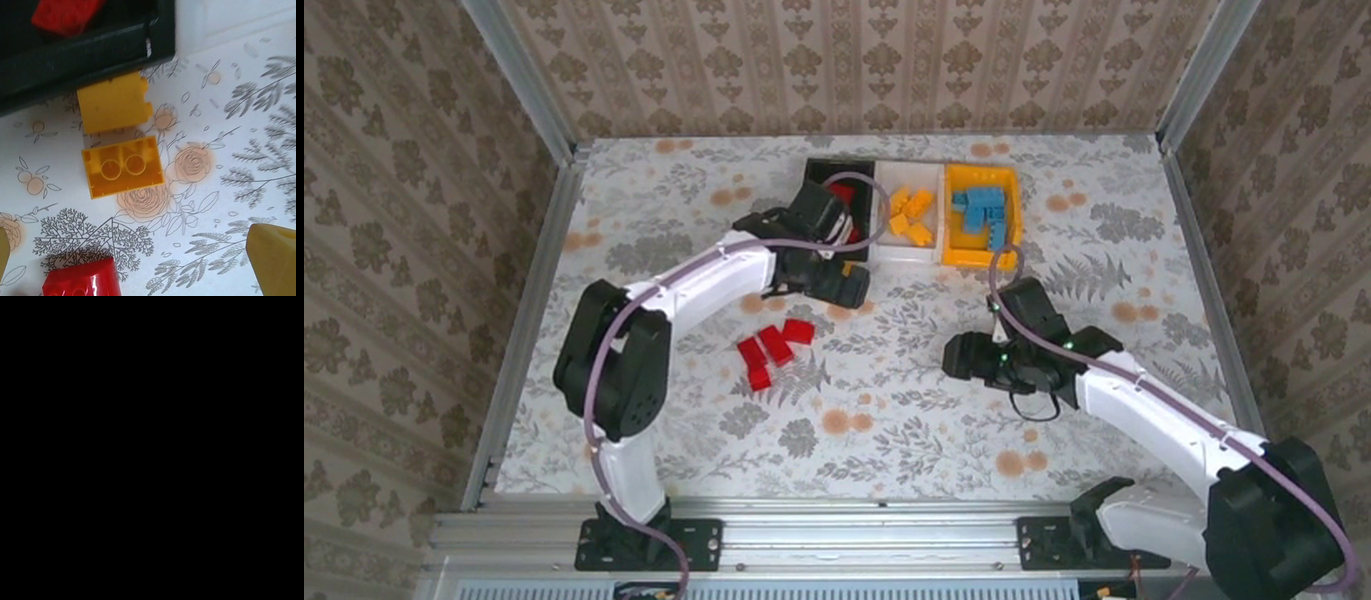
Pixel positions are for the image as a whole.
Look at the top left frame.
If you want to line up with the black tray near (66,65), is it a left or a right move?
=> Left.
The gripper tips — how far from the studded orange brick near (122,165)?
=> Approx. 6.4 centimeters.
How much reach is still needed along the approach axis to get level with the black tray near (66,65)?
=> Approx. 6.3 centimeters.
